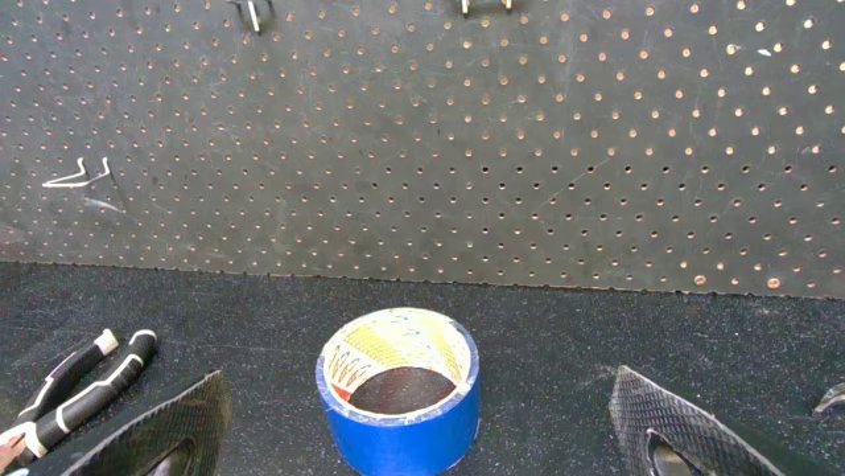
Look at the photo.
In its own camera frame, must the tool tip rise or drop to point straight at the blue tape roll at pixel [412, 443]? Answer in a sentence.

For the fingers to point right at the blue tape roll at pixel [412, 443], the wrist-cam view says move down.

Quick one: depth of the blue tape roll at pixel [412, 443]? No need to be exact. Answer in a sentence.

Seen from the camera, the blue tape roll at pixel [412, 443] lies at a depth of 212 mm.

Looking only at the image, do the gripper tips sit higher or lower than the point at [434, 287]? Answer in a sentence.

In the image, the gripper tips appear lower than the point at [434, 287].

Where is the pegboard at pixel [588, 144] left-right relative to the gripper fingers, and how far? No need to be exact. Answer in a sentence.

With respect to the gripper tips, the lateral displacement of the pegboard at pixel [588, 144] is 116 mm right.

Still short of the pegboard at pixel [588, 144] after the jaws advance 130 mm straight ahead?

Yes.

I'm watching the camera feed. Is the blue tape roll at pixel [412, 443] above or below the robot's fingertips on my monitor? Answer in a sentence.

In the shot, the blue tape roll at pixel [412, 443] is below the robot's fingertips.

